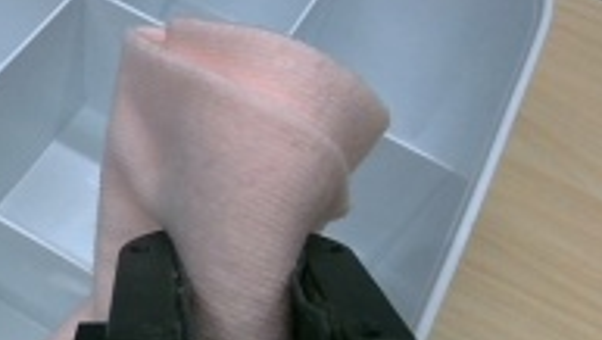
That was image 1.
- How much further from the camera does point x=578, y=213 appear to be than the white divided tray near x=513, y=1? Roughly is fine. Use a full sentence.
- From the camera, point x=578, y=213 is more distant than the white divided tray near x=513, y=1 by 6 cm.
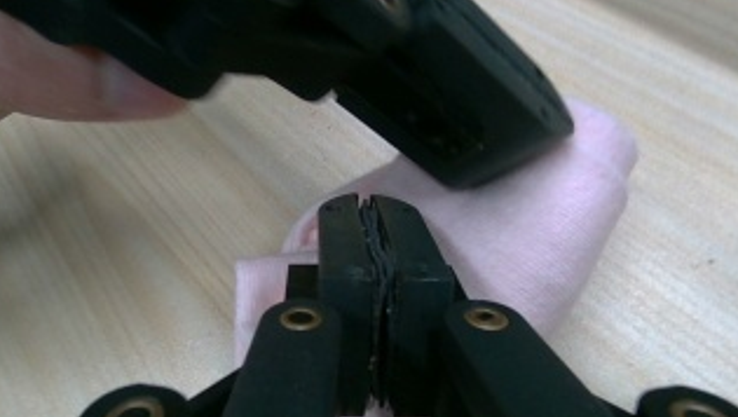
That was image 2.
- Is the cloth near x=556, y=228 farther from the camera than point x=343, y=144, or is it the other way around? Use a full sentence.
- Comparing how far the cloth near x=556, y=228 and point x=343, y=144 are from the camera, the farther is point x=343, y=144.
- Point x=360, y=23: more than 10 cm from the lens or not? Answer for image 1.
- Yes
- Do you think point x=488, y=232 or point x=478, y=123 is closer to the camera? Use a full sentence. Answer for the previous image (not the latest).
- Out of point x=488, y=232 and point x=478, y=123, closest to the camera is point x=478, y=123.
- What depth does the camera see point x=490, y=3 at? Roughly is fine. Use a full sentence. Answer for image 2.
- Along the camera's viewing axis, point x=490, y=3 is 16 cm out.
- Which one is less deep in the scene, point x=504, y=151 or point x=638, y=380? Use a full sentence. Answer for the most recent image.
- Weighing point x=504, y=151 against point x=638, y=380 for camera distance, the nearer is point x=504, y=151.
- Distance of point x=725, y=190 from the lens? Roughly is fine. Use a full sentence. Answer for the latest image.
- Looking through the camera, point x=725, y=190 is about 13 cm away.
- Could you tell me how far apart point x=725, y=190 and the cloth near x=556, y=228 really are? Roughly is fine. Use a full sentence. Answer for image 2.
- Between point x=725, y=190 and the cloth near x=556, y=228, the distance is 6 cm.
